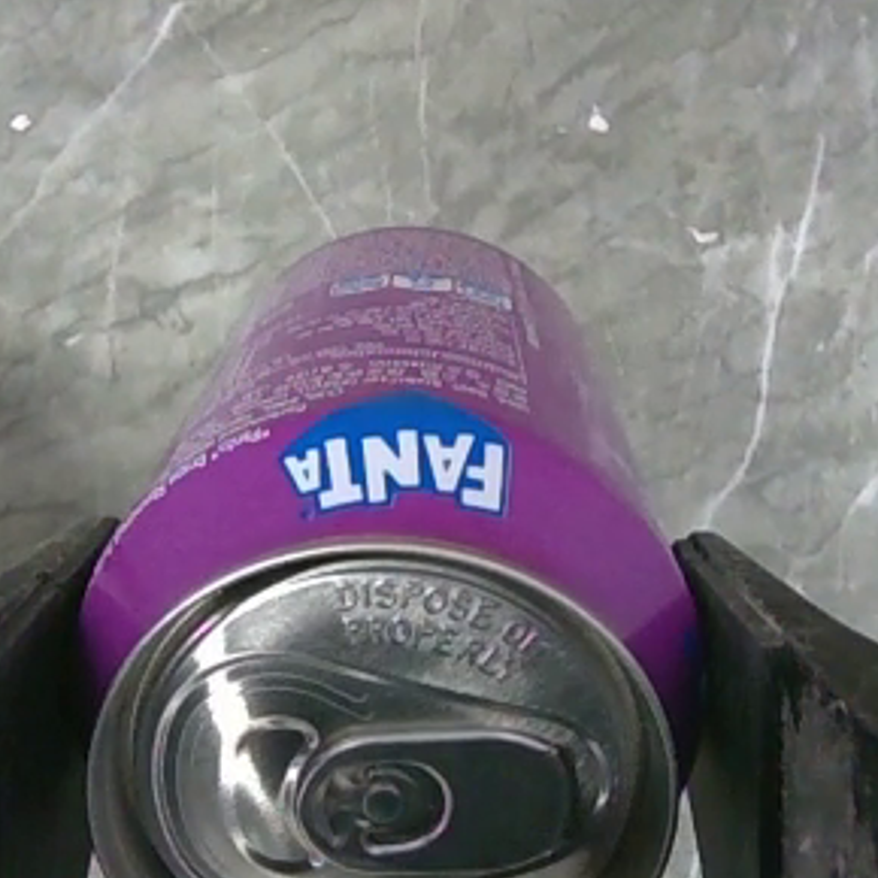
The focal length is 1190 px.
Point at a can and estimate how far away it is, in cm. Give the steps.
Location: (392, 628)
Edge pixels: (86, 640), (694, 619)
Size in pixels = sqrt((694 - 86)**2 + (640 - 619)**2) = 608 px
True size ~ 5.9 cm
Distance = focal length * true size / size in pixels = 1190 * 5.9 / 608 = 11.5 cm
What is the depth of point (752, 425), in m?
0.280
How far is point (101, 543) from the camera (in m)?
0.138
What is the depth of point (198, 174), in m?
0.277
